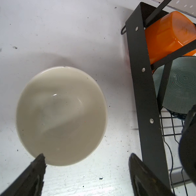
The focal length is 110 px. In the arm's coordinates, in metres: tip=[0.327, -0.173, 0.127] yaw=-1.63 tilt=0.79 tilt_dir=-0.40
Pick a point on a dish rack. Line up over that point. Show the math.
Dish rack: pixel (145, 85)
Going straight down, the gripper lands at: (64, 142)
Gap right in the picture ≈ 0.145 m
Gap up in the picture ≈ 0.100 m
Picture right, in the arm's axes = (cos(yaw), sin(yaw)) = (cos(-1.63), sin(-1.63)) = (-0.059, -0.998)
Picture up, in the arm's axes = (-sin(yaw), cos(yaw)) = (0.998, -0.059)
Move = gap right × picture right + gap up × picture up = 0.145 × (-0.059, -0.998) + 0.100 × (0.998, -0.059) = (0.091, -0.151) m
Target = tip + move = (0.327, -0.173) + (0.091, -0.151) = (0.418, -0.324) m
Length of the move = √(0.091² + (-0.151)²) = 0.176 m
Lined up to begin with (within 0.02 m)? 0.176 ≥ 0.02, so no
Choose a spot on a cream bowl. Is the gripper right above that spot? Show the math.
Cream bowl: pixel (61, 115)
Going straight down, the gripper lands at: (64, 142)
Gap right in the picture ≈ -0.009 m
Gap up in the picture ≈ 0.046 m
Picture right, in the arm's axes = (cos(yaw), sin(yaw)) = (cos(-1.63), sin(-1.63)) = (-0.059, -0.998)
Picture up, in the arm's axes = (-sin(yaw), cos(yaw)) = (0.998, -0.059)
Move = gap right × picture right + gap up × picture up = -0.009 × (-0.059, -0.998) + 0.046 × (0.998, -0.059) = (0.046, 0.006) m
Target = tip + move = (0.327, -0.173) + (0.046, 0.006) = (0.373, -0.167) m
Length of the move = √(0.046² + 0.006²) = 0.046 m
Lined up (within 0.02 m)? 0.046 ≥ 0.02, so no
